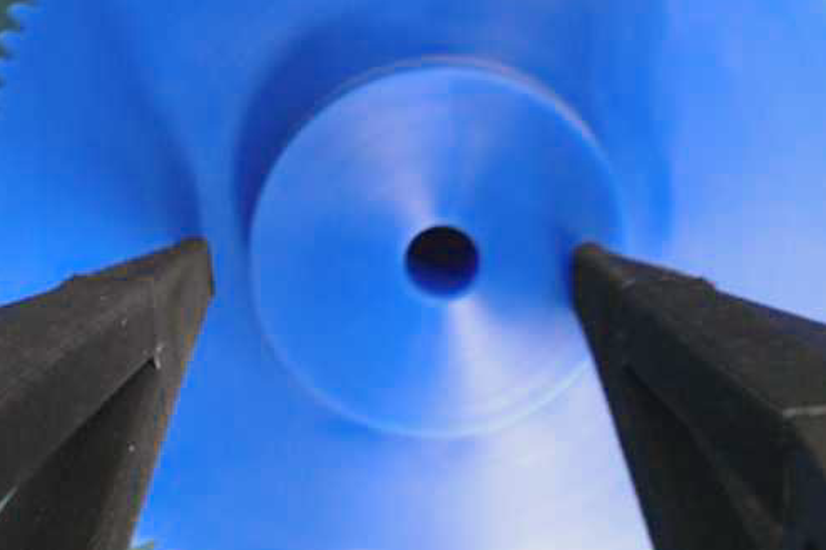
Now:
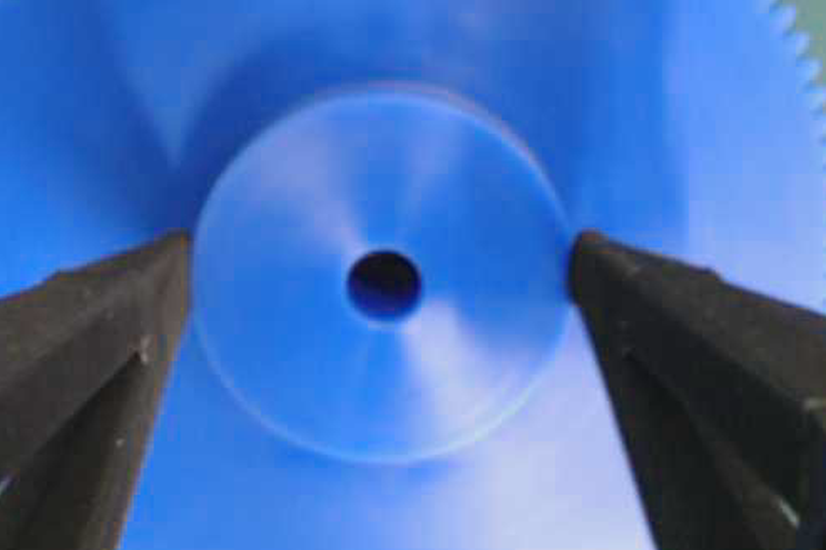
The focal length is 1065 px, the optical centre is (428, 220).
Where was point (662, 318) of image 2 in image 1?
on the gripper
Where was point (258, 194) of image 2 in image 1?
[321, 174]
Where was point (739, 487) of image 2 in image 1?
on the gripper
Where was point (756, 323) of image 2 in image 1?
on the gripper
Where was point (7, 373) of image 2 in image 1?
on the gripper
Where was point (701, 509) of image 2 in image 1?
on the gripper
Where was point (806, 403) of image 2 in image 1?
on the gripper
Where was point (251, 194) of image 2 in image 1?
[315, 174]
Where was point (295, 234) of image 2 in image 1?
[354, 215]
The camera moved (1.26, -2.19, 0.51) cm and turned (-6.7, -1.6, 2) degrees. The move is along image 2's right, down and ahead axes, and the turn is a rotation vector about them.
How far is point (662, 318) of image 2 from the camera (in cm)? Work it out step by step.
Same point in image 1: it moves with the camera, so can't triangulate
Estimated depth ≈ 12.9 cm
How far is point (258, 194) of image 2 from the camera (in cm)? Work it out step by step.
Same point in image 1: (321, 174)
Lens distortion: small
Corrected for the turn = (321, 174) rotated by (6.7, 1.6, -2) degrees = (346, 52)
Parallax in y = 52 - 194 = -142 px
Pixels from centre = 52 - 220 = -168 px
Depth = (focal length × move down - pixels from centre × move ahead) / parallax = (1065 × (-2.19) - (-168) × 0.51) / (-142) = (-2332.35 - (-85.68)) / (-142) = -2246.67 / (-142) = 15.8 cm
